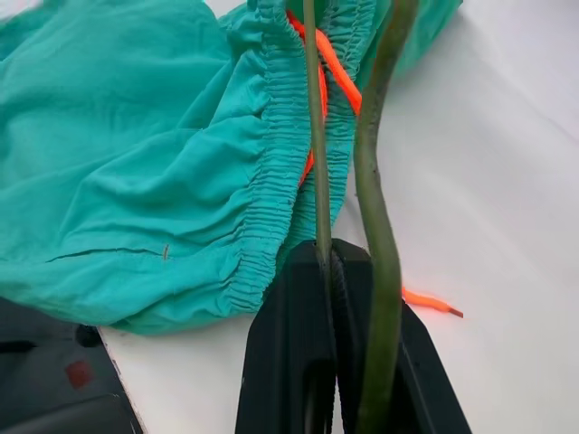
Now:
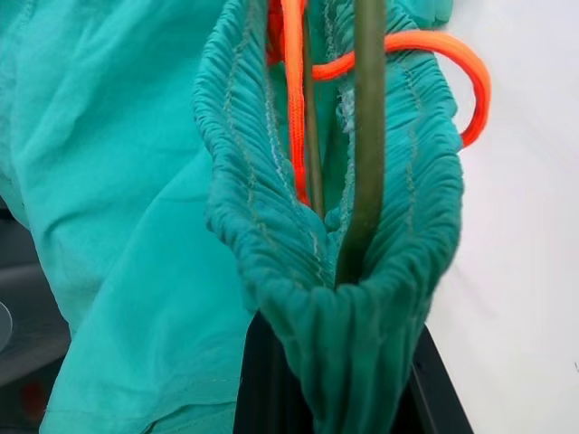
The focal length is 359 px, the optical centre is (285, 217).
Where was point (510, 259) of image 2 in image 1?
[503, 292]
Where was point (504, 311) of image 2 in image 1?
[510, 343]
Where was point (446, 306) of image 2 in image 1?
[452, 343]
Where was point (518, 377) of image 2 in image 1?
[544, 412]
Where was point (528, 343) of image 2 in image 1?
[544, 374]
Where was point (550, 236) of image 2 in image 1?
[535, 268]
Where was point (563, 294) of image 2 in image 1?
[563, 322]
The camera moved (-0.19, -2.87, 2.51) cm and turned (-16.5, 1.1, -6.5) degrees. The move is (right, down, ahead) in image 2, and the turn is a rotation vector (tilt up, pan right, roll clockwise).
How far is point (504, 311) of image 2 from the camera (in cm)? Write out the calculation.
Match in image 1: (510, 343)
Lens distortion: small
Without the rotation = (510, 343) rotated by (16.5, -1.1, 6.5) degrees = (478, 256)
Disparity in y = 256 - 311 = -55 px
Pixels from centre = 256 - 217 = 39 px
Depth = (focal length * move down - pixels from centre * move ahead) / disparity = (359 * (-2.87) - 39 * 2.51) / (-55) = (-1030.33 - 97.89) / (-55) = -1128.22 / (-55) = 20.5 cm
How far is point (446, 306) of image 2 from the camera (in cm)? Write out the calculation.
Match in image 1: (452, 343)
Lens distortion: small
Without the rotation = (452, 343) rotated by (16.5, -1.1, 6.5) degrees = (425, 251)
Disparity in y = 251 - 306 = -55 px
Pixels from centre = 251 - 217 = 34 px
Depth = (focal length * move down - pixels from centre * move ahead) / disparity = (359 * (-2.87) - 34 * 2.51) / (-55) = (-1030.33 - 85.34) / (-55) = -1115.67 / (-55) = 20.3 cm
